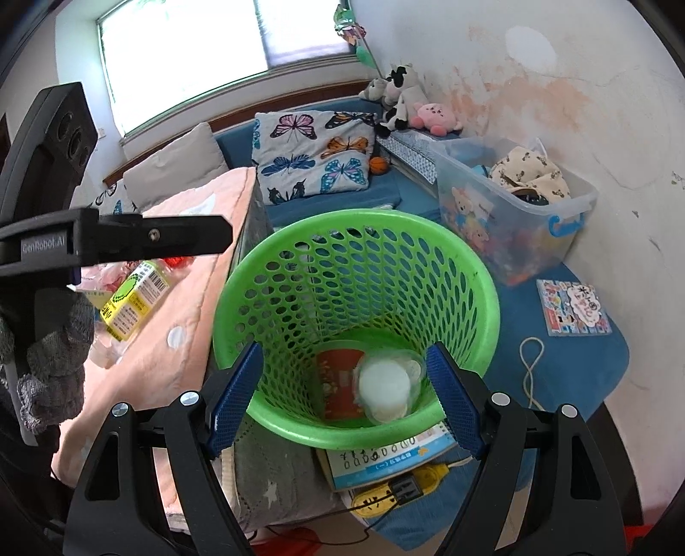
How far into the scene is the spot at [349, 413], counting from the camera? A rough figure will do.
About 33cm.
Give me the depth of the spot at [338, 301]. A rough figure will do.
About 41cm.
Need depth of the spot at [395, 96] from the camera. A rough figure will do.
About 101cm.
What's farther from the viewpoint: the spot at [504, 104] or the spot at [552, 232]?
The spot at [504, 104].
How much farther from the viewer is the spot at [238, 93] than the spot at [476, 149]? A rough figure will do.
About 76cm.
